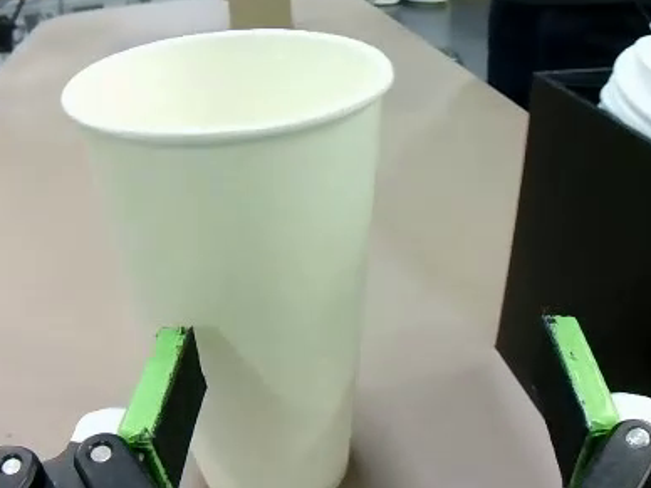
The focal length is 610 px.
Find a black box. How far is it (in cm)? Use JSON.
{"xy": [630, 254], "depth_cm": 18.5}
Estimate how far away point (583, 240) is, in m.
0.21
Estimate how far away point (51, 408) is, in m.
0.25
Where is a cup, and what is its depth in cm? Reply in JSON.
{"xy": [235, 254], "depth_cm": 13.9}
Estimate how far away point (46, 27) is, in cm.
100.0
